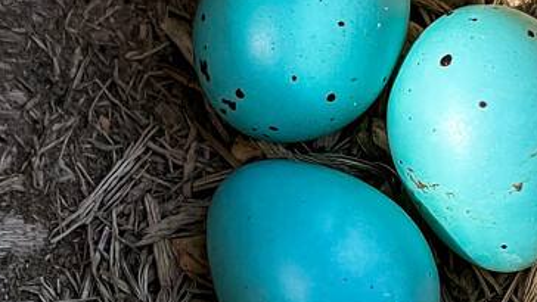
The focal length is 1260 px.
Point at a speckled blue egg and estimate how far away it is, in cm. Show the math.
Position in the image: (493, 134)
Opposite edges: (475, 8), (511, 270)
Apparent size = sqrt((511 - 475)**2 + (270 - 8)**2) = 264 px
True size ~ 2.8 cm
Distance from the camera = focal length * true size / apparent size = 1260 * 2.8 / 264 = 13.4 cm
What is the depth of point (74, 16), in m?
0.139
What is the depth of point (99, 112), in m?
0.141
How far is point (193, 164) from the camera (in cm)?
14.5
